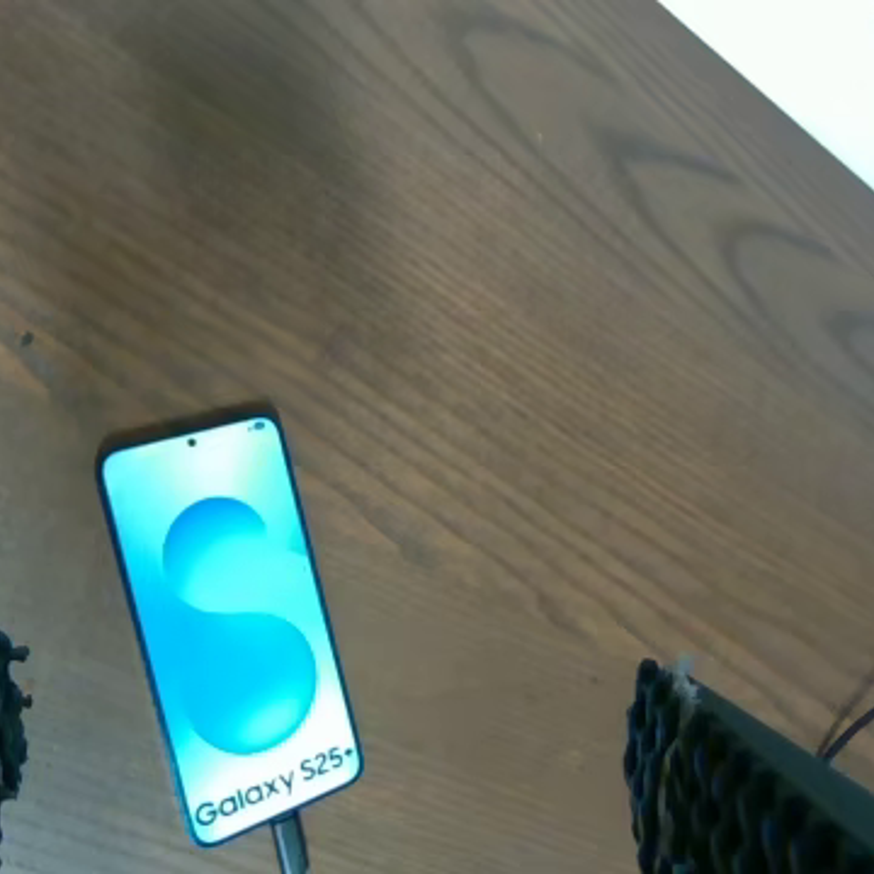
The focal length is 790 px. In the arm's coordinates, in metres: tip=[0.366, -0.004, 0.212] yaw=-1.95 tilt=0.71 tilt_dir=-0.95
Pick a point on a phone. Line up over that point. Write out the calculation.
Phone: at (197, 489)
Spot straight below the gripper: (74, 593)
Error right in the image ≈ 0.042 m
Error up in the image ≈ 0.039 m
Image right, in the arm's axes = (cos(yaw), sin(yaw)) = (cos(-1.95), sin(-1.95)) = (-0.370, -0.929)
Image up, in the arm's axes = (-sin(yaw), cos(yaw)) = (0.929, -0.370)
Move = error right × image right + error up × image up = 0.042 × (-0.370, -0.929) + 0.039 × (0.929, -0.370) = (0.021, -0.053) m
New position = tip + move = (0.366, -0.004) + (0.021, -0.053) = (0.387, -0.057) m
Distance to move = √(0.021² + (-0.053)²) = 0.057 m
Lined up before moving (within 0.02 m)? 0.057 ≥ 0.02, so no
